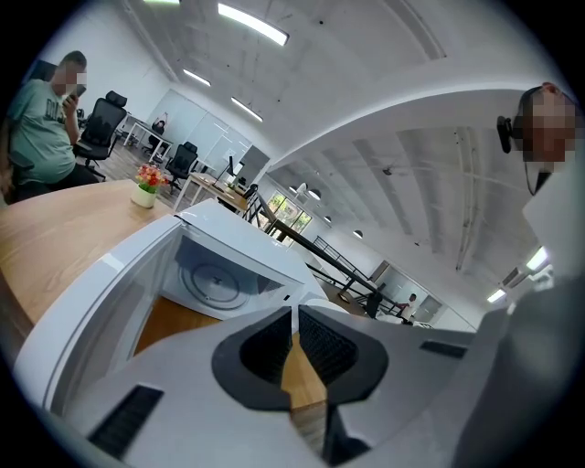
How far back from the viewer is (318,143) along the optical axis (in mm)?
1716

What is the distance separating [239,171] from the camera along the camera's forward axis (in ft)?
14.771

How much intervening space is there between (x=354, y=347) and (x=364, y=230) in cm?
652.4

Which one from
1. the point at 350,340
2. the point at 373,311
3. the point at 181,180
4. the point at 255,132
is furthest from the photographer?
the point at 255,132

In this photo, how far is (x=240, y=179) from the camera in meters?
4.625

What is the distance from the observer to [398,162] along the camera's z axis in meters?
2.313

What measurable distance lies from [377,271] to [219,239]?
667.2 cm

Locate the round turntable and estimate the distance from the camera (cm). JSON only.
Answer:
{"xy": [214, 282], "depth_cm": 41.6}

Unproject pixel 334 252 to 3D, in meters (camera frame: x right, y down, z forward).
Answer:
(1.738, 0.755, 5.888)

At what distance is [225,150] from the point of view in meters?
3.914

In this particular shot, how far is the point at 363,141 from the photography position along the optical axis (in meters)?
2.559

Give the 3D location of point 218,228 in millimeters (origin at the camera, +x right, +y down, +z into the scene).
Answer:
(-178, -18, 302)

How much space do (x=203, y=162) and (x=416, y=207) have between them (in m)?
6.378

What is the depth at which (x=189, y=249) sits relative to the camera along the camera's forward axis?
42.2 centimetres

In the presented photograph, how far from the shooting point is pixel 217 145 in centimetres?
373.1

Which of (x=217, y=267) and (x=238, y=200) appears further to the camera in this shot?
(x=238, y=200)

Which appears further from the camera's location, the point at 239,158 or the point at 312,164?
the point at 312,164

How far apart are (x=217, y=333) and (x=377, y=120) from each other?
1377 millimetres
